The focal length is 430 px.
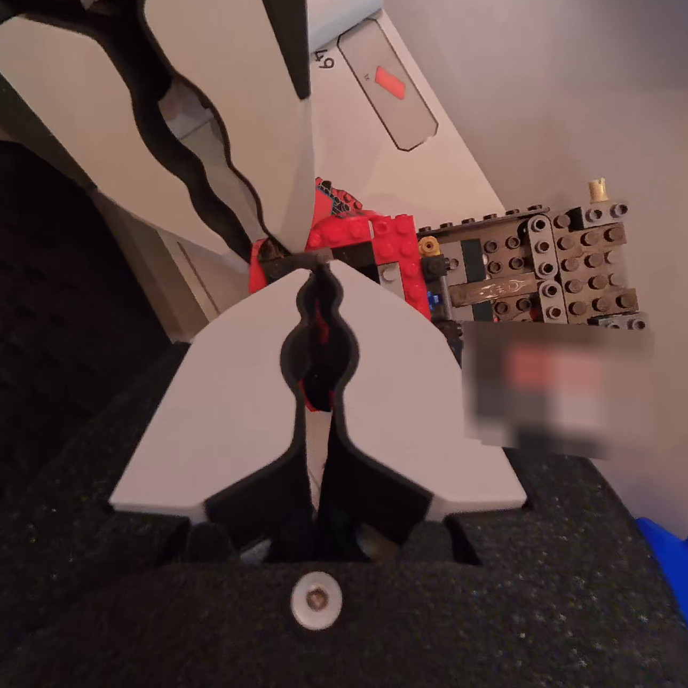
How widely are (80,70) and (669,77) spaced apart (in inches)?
7.86

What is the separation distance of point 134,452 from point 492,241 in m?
0.14

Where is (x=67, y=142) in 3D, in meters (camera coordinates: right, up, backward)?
(-0.073, 0.053, -0.105)

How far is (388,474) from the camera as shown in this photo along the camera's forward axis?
70 millimetres

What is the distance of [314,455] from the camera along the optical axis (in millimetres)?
185

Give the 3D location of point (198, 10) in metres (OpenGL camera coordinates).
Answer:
(-0.033, 0.075, -0.088)

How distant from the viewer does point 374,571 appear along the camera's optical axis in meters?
0.06

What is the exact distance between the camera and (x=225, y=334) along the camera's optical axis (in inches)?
3.82

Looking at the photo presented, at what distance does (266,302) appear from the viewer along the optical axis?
106 millimetres

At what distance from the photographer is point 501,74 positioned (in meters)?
0.16

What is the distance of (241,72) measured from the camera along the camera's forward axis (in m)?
0.10

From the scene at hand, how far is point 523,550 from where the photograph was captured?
6.2 cm

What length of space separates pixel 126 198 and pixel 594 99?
6.83 inches

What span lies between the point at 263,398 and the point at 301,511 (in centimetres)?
12.1

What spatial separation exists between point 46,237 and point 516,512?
0.19 m

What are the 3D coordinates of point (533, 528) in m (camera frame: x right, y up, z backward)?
(0.026, -0.026, -0.065)

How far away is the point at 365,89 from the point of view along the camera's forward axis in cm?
16.6
